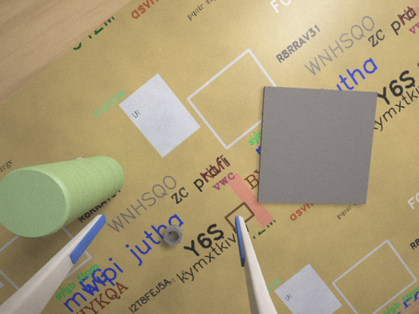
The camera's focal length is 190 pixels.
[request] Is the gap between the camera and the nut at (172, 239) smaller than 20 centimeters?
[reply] yep
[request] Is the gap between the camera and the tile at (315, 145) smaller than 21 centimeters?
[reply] yep
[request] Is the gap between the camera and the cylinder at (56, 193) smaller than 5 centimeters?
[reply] nope
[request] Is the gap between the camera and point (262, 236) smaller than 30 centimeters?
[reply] yep
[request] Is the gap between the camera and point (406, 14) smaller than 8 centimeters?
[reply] nope
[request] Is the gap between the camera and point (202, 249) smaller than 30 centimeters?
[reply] yep
